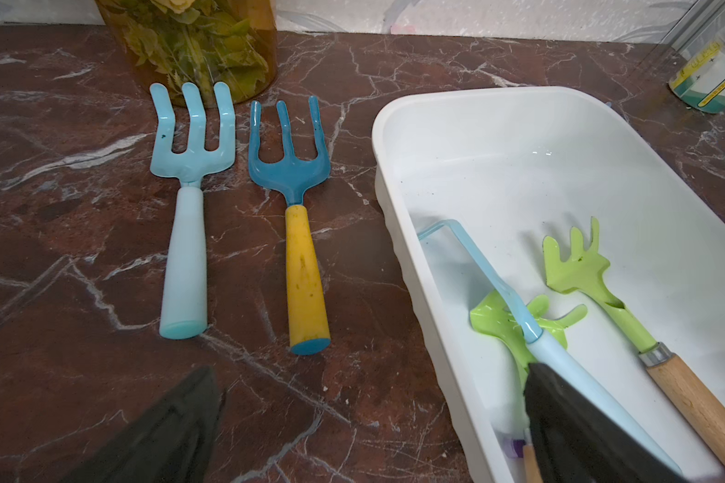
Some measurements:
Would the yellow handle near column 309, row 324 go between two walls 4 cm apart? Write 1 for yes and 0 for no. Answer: 1
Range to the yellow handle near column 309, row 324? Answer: 19.3 cm
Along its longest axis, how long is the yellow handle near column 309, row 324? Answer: 10.1 cm
